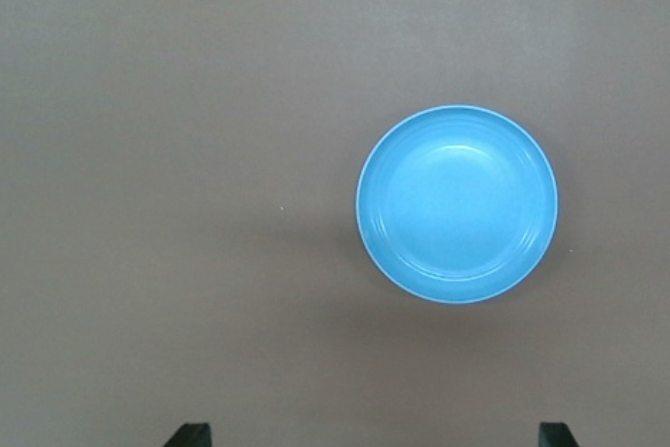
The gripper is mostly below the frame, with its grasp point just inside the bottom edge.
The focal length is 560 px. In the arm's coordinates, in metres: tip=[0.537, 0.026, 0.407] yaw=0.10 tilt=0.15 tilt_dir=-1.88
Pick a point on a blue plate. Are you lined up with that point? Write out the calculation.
Blue plate: at (456, 192)
Spot straight below the gripper: (424, 198)
Offset right in the image: about 0.032 m
Offset up in the image: about 0.006 m
Image right, in the arm's axes = (cos(yaw), sin(yaw)) = (cos(0.10), sin(0.10)) = (0.995, 0.100)
Image up, in the arm's axes = (-sin(yaw), cos(yaw)) = (-0.100, 0.995)
Move = offset right * image right + offset up * image up = 0.032 * (0.995, 0.100) + 0.006 * (-0.100, 0.995) = (0.031, 0.009) m
New position = tip + move = (0.537, 0.026) + (0.031, 0.009) = (0.568, 0.035) m
Distance to move = sqrt(0.031^2 + 0.009^2) = 0.032 m
Lined up (within 0.02 m)? 0.032 >= 0.02, so no
